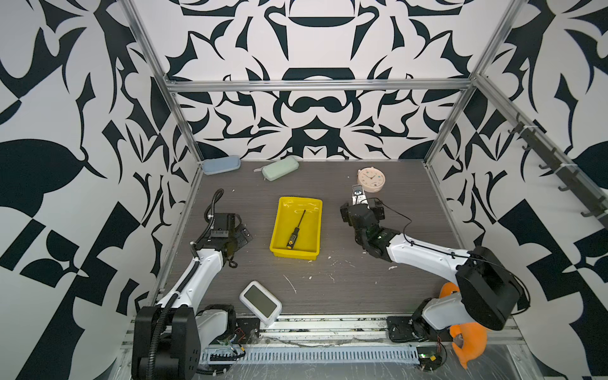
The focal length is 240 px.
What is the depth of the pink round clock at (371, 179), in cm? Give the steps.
Endpoints: (356, 179), (386, 179)
Physical span ~ 14.0 cm
Apparent span = 386 - 356 = 30 px
Depth = focal length * physical span / apparent span = 240 * 14.0 / 30 = 112.0 cm
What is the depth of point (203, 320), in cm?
56.0
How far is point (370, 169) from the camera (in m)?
1.161
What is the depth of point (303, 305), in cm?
81.1
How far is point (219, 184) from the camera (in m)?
1.187
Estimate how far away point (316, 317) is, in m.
0.785
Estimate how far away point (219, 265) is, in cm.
58.8
